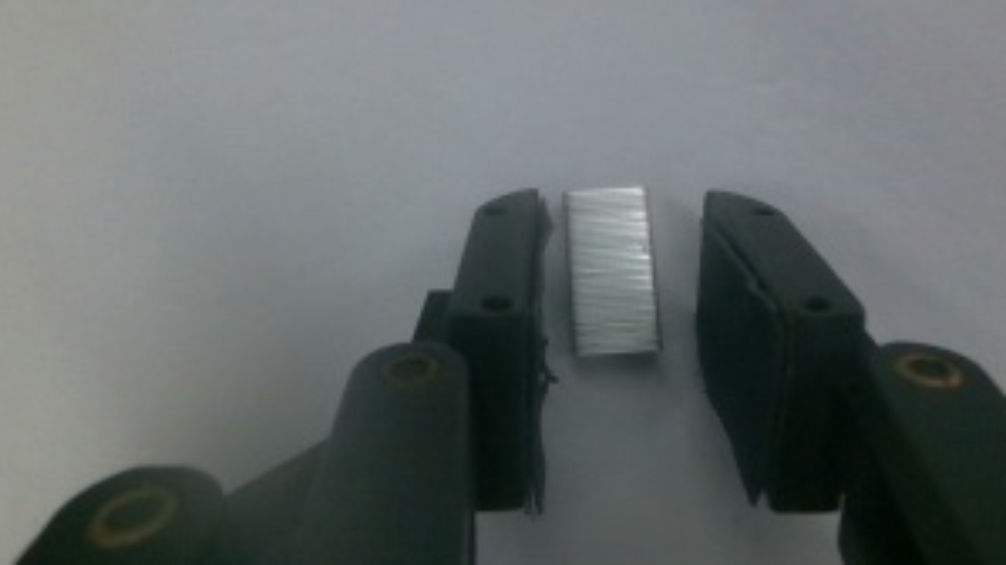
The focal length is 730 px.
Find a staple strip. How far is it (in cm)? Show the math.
Location: (614, 270)
Endpoints: (605, 188), (618, 356)
Size in the image = √((618 - 605)² + (356 - 188)²) = 169 px
Physical size ≈ 2.6 cm
Distance from the camera = focal length × physical size / size in the image = 730 × 2.6 / 169 = 11.2 cm
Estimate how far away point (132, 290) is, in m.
0.119
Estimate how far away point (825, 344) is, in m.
0.070
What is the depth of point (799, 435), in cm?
7.1
